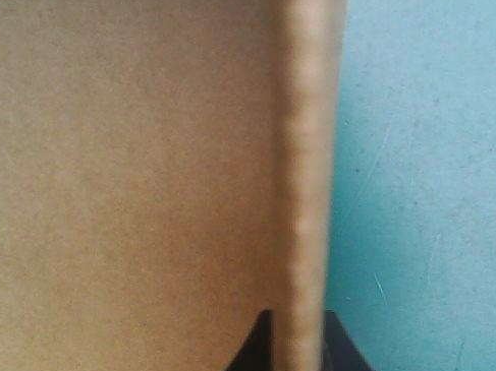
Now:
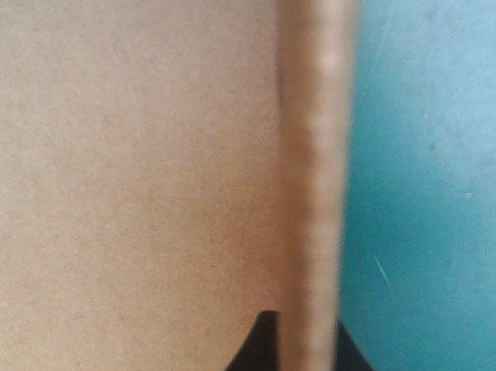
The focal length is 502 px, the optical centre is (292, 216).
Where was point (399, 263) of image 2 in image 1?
[393, 282]
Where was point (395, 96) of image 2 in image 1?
[393, 170]
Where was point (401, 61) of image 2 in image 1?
[397, 149]
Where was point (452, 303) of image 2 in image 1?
[429, 312]
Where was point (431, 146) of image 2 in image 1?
[415, 203]
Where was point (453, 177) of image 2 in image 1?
[429, 224]
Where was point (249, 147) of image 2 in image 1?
[298, 195]
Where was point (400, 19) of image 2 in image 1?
[397, 124]
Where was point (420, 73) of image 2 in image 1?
[408, 157]
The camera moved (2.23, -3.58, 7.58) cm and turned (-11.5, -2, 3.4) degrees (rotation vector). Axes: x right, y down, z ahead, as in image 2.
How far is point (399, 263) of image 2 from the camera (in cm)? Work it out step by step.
Same point in image 1: (393, 282)
Lens distortion: small
Without the rotation = (393, 282) rotated by (11.5, 2, -3.4) degrees = (412, 174)
Shift in y = 174 - 263 = -89 px
Pixels from centre = 174 - 216 = -42 px
Depth = (focal length * move down - pixels from centre * move ahead) / shift = (502 * (-3.58) - (-42) * 7.58) / (-89) = (-1797.16 - (-318.36)) / (-89) = -1478.8 / (-89) = 16.6 cm
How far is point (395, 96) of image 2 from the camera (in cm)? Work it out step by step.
Same point in image 1: (393, 170)
Lens distortion: small
Without the rotation = (393, 170) rotated by (11.5, 2, -3.4) degrees = (410, 57)
Shift in y = 57 - 96 = -39 px
Pixels from centre = 57 - 216 = -159 px
Depth = (focal length * move down - pixels from centre * move ahead) / shift = (502 * (-3.58) - (-159) * 7.58) / (-39) = (-1797.16 - (-1205.22)) / (-39) = -591.94 / (-39) = 15.2 cm
